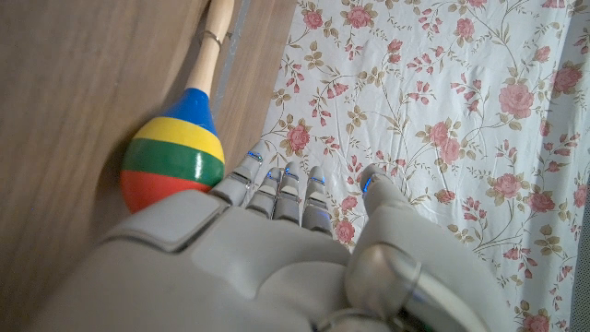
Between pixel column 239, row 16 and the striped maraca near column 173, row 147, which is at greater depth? Pixel column 239, row 16.
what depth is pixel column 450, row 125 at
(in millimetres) 520 mm.
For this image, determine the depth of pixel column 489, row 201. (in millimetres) 510 mm.
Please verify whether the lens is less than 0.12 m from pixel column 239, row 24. Nope.
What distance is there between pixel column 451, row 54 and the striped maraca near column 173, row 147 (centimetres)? 67.6 cm.
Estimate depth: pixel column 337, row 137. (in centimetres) 51.5 cm.
